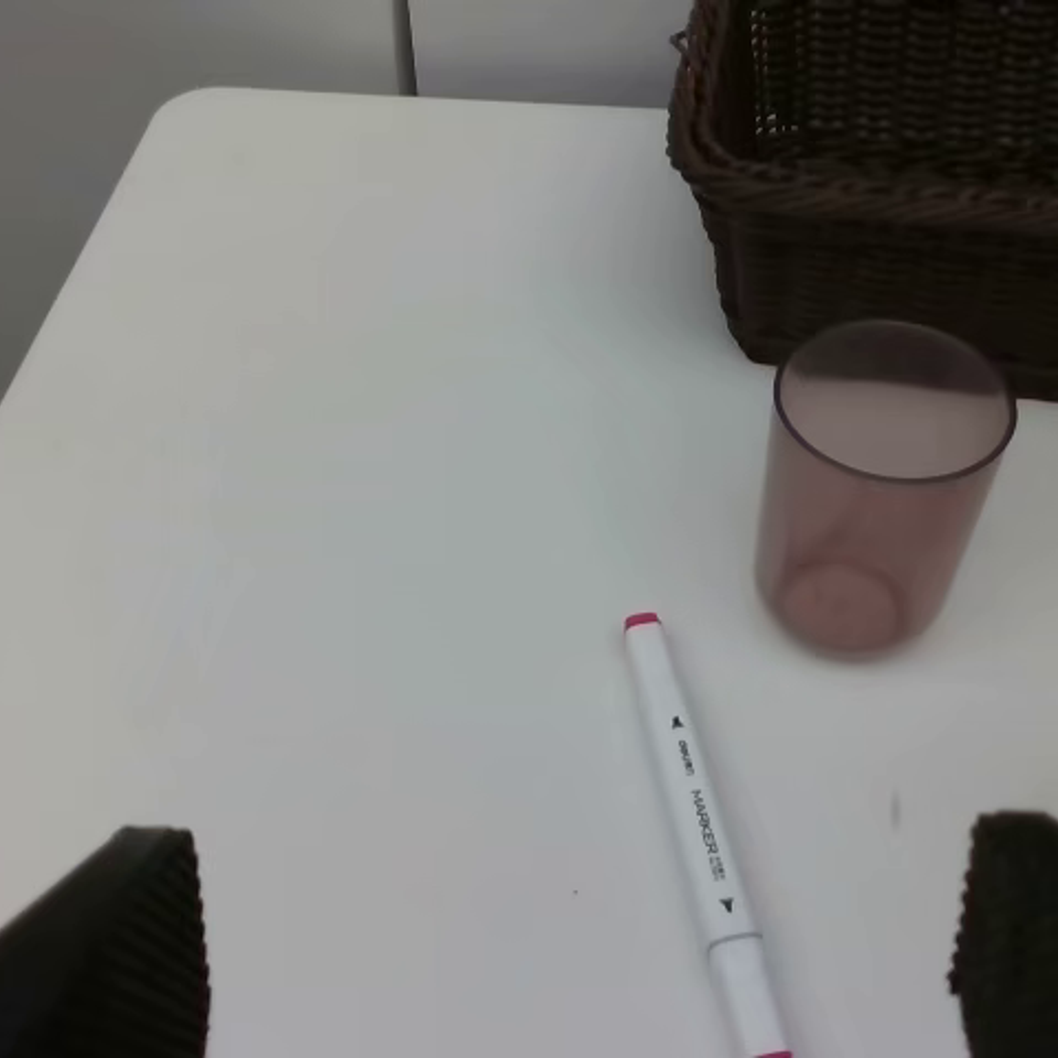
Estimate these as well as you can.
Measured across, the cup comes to 6 centimetres.
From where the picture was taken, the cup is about 34 centimetres away.
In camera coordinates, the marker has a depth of 36 centimetres.
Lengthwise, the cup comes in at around 10 centimetres.
